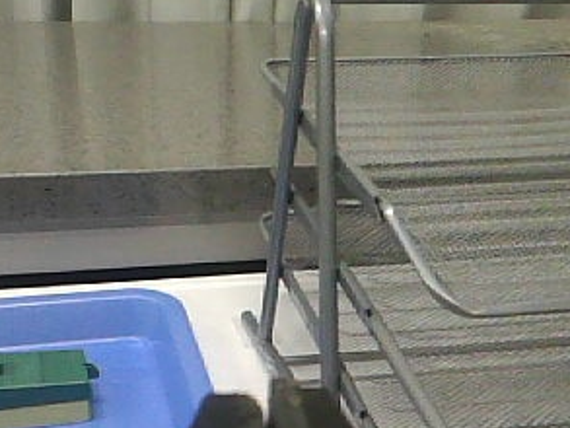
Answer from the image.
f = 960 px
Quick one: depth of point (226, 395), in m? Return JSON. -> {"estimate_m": 0.110}
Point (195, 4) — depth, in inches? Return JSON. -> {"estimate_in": 48.1}
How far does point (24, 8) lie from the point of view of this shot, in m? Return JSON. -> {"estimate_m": 1.183}
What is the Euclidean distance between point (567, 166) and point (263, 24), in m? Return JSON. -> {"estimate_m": 0.710}
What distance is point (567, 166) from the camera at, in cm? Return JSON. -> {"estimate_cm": 60.1}
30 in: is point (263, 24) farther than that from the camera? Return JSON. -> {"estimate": true}
